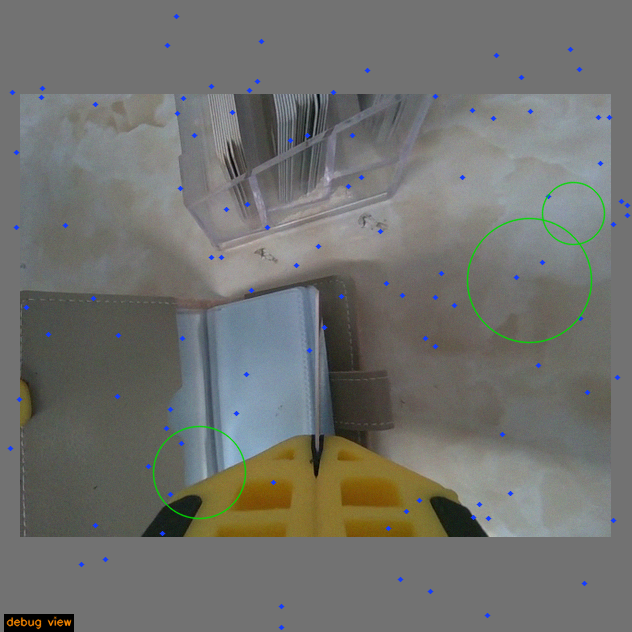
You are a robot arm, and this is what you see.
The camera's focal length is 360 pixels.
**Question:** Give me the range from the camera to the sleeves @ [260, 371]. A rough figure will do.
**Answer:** Roughly 145 millimetres.

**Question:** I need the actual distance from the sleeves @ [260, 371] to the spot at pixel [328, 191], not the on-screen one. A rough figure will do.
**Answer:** Roughly 81 millimetres in a straight line.

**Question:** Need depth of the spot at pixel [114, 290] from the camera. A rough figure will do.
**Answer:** Close to 213 millimetres.

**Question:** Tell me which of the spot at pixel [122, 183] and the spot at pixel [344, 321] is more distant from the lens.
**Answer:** The farther one is the spot at pixel [122, 183].

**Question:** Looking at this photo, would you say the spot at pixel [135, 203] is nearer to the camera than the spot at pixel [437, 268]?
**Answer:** no

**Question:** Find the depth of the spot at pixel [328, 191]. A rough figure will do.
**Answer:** Roughly 154 millimetres.

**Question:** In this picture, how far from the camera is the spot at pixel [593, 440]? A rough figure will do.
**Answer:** It's roughly 133 millimetres from the lens.

